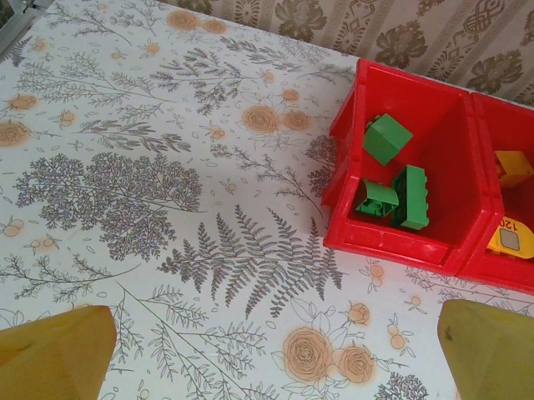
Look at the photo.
<question>Is it wrong to say the yellow lego at (x=514, y=168) isn't to the left of the green lego at (x=386, y=137)?
a) no
b) yes</question>
<answer>a)</answer>
<question>Packing a shelf left to right in the order shown in the photo, does the green lego at (x=386, y=137) go in before or after the yellow lego at (x=514, y=168)?
a) after
b) before</question>
<answer>b)</answer>
